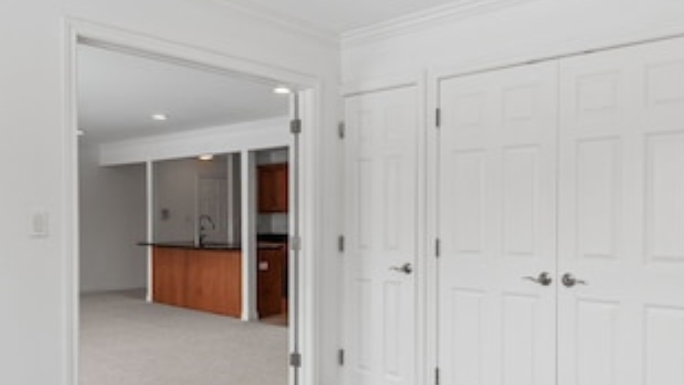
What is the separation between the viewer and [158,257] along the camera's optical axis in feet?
31.9

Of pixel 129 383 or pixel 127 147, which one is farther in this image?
pixel 127 147

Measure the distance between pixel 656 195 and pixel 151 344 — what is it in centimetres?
501

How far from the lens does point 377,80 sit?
418 cm

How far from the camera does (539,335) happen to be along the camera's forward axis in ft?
11.1

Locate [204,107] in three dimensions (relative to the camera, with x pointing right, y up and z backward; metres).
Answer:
(-1.49, 0.92, -7.32)

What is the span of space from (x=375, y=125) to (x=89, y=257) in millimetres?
8150

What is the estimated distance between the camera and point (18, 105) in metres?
2.93

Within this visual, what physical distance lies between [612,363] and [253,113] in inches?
216

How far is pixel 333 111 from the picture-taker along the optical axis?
4.33 m

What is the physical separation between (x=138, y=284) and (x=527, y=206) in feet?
31.6

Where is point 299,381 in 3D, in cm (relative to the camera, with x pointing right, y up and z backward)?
(-27, -124, -425)

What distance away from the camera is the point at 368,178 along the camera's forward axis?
423 centimetres

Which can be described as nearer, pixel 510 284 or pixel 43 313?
pixel 43 313

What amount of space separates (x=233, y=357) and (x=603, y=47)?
13.4ft

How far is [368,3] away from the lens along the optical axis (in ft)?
12.3

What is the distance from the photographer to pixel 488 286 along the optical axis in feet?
11.8

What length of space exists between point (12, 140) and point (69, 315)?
2.66ft

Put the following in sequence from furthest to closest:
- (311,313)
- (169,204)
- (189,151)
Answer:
(169,204) > (189,151) > (311,313)

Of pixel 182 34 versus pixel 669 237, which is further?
pixel 182 34

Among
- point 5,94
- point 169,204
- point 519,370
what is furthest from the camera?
point 169,204

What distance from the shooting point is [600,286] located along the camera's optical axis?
313 cm

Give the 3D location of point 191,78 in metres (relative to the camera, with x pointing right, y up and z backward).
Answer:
(-1.29, 0.97, -5.78)
